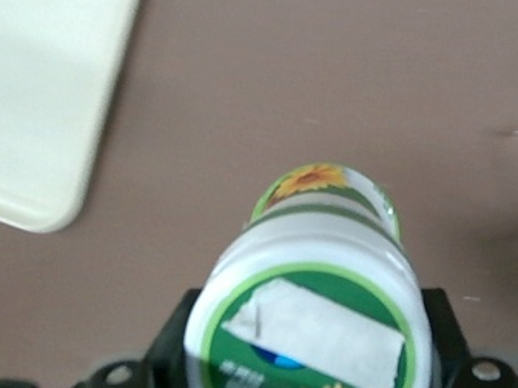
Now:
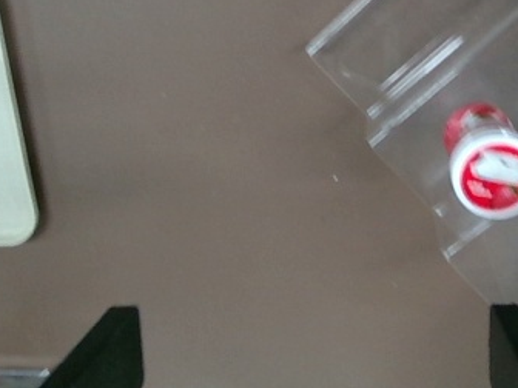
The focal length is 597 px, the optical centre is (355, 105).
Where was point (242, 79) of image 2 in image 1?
[420, 141]
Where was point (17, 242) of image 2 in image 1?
[34, 228]
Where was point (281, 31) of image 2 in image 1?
[495, 105]
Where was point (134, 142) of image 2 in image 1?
[247, 163]
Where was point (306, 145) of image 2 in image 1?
[457, 248]
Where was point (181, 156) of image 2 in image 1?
hidden
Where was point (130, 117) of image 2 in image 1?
[257, 131]
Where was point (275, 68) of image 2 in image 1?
[466, 144]
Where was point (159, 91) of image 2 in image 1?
[310, 115]
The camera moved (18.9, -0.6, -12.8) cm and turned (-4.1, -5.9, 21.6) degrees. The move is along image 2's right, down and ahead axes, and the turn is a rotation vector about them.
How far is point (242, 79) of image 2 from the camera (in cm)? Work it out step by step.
In image 1: (420, 141)
Lens distortion: small
With the camera's turn undone = (420, 141) rotated by (4.1, 5.9, -21.6) degrees = (483, 61)
Parallax in x = 483 − 242 = 241 px
Pixels from centre = 483 − 355 = 128 px
Depth = (focal length × move right − pixels from centre × move ahead) ÷ parallax = (597 × 18.9 − 128 × (-12.8)) ÷ 241 = (11283.3 − (-1638.4)) ÷ 241 = 12921.7 ÷ 241 = 53.6 cm
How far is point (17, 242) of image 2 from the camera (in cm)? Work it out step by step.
In image 1: (34, 228)
Lens distortion: small
With the camera's turn undone = (34, 228) rotated by (4.1, 5.9, -21.6) degrees = (168, 272)
Parallax in x = 168 − 17 = 151 px
Pixels from centre = 168 − 355 = -187 px
Depth = (focal length × move right − pixels from centre × move ahead) ÷ parallax = (597 × 18.9 − (-187) × (-12.8)) ÷ 151 = (11283.3 − 2393.6) ÷ 151 = 8889.7 ÷ 151 = 58.9 cm
